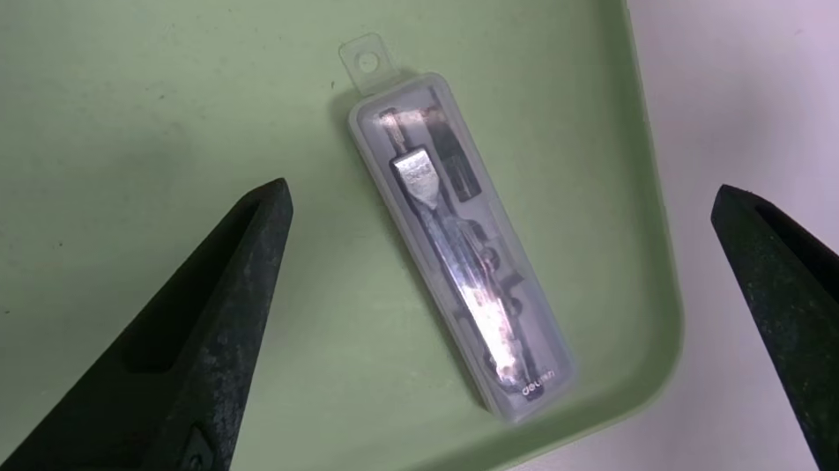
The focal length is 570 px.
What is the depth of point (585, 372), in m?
0.23
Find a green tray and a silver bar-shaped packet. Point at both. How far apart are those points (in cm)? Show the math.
Green tray: at (122, 26), depth ≈ 16.9 cm
Silver bar-shaped packet: at (408, 126), depth ≈ 18.6 cm
Difference in the image plane ≈ 8.9 cm
Depth difference = 18.6 - 16.9 = 1.7 cm
Straight-line distance = √(difference in the image plane² + depth difference²) = √(8.9² + 1.7²) = 9.1 cm
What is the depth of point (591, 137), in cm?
22.7
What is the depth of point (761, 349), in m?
0.26
